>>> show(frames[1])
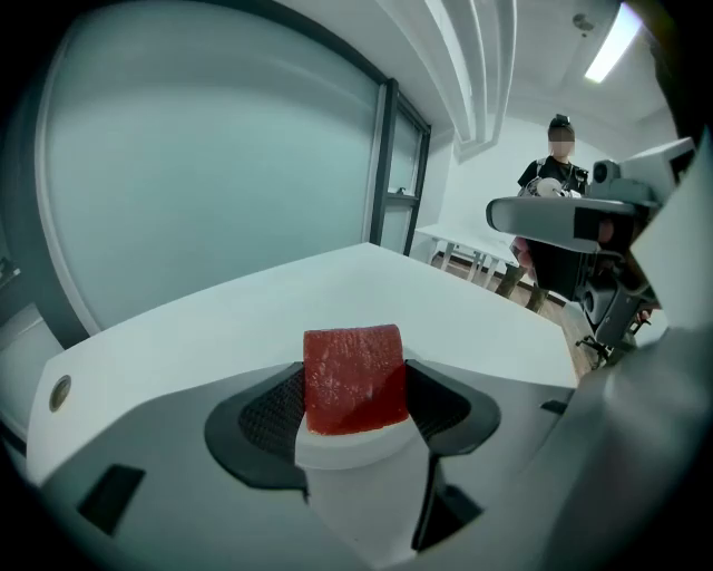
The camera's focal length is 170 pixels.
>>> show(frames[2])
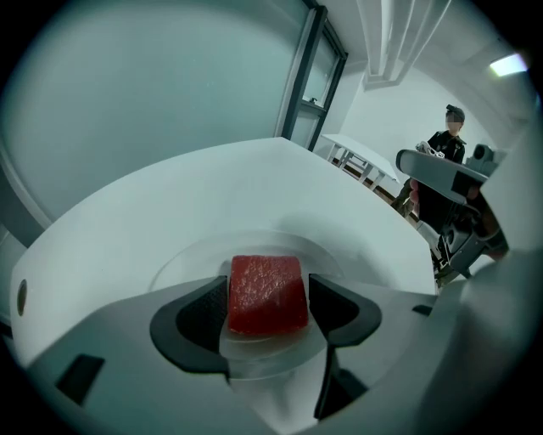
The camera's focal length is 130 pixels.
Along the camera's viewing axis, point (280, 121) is 95.4 cm out.
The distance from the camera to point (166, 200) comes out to 16.2 cm.
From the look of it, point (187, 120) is 44.5 cm from the camera.
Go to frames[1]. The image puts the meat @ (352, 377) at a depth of 8.0 cm.
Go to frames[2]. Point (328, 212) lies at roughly 21.9 cm from the camera.
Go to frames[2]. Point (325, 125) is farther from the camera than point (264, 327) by 141.1 cm.
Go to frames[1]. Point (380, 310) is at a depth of 27.5 cm.
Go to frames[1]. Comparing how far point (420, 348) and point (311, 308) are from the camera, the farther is point (311, 308).
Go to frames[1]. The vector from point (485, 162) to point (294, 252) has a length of 285.2 cm.
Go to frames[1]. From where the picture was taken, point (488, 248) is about 81.7 cm away.
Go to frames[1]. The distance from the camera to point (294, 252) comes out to 83.6 cm.
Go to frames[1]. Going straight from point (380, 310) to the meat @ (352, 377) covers 19.9 cm.
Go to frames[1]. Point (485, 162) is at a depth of 175.4 cm.
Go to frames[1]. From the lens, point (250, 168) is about 49.1 cm away.
